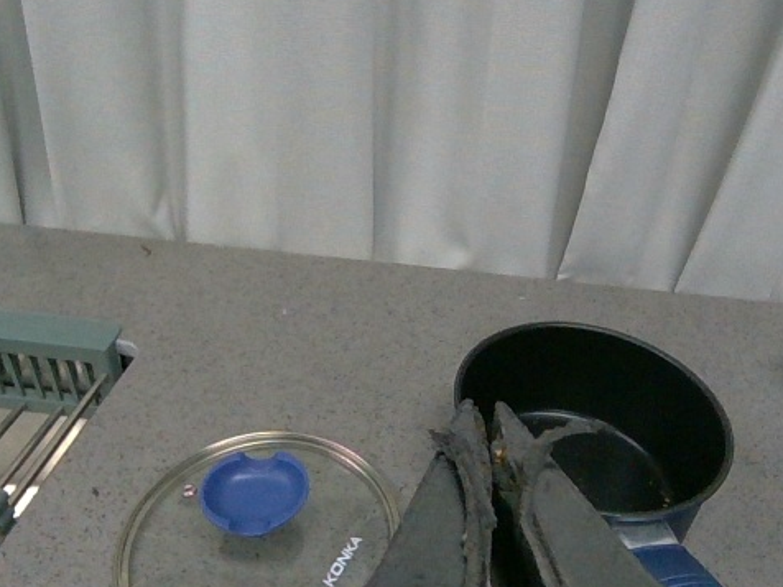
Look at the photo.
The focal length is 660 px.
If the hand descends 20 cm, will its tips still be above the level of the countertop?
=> yes
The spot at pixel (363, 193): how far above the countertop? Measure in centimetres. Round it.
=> 8 cm
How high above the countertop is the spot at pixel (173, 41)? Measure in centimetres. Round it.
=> 21 cm
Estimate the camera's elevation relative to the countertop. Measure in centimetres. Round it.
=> 36 cm
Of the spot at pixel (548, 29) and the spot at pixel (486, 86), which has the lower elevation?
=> the spot at pixel (486, 86)
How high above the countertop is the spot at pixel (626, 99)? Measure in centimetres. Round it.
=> 20 cm
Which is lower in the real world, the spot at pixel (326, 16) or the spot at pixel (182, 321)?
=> the spot at pixel (182, 321)
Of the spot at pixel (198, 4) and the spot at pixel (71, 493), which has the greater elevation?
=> the spot at pixel (198, 4)
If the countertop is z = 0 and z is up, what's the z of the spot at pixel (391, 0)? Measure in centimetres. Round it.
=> 26 cm
